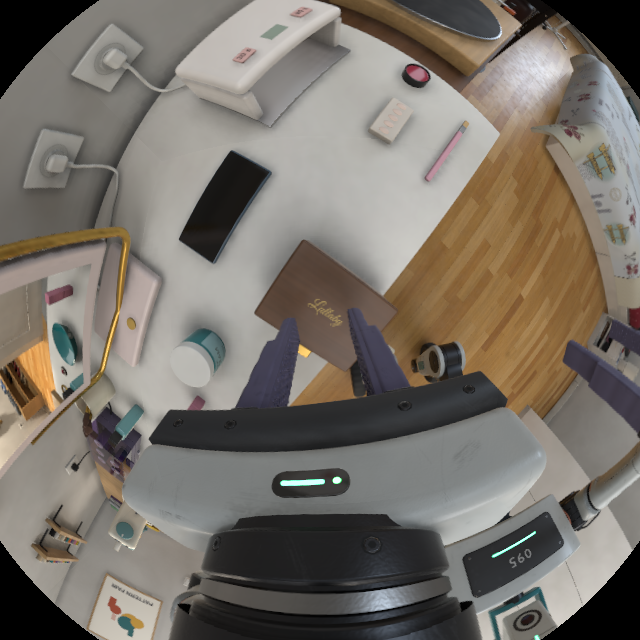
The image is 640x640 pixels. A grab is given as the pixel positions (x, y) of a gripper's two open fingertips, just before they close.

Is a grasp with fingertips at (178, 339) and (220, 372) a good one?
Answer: Yes

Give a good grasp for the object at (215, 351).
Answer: [[178, 335], [220, 376]]

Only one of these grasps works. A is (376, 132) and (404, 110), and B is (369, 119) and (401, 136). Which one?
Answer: B

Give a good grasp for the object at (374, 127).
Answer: [[372, 110], [407, 133]]

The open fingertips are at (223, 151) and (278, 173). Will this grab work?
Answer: No

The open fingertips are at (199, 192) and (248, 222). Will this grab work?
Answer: Yes

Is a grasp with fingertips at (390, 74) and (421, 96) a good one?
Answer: No

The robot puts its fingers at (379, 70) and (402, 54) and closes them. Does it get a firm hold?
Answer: No

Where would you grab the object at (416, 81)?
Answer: [[396, 67], [433, 88]]

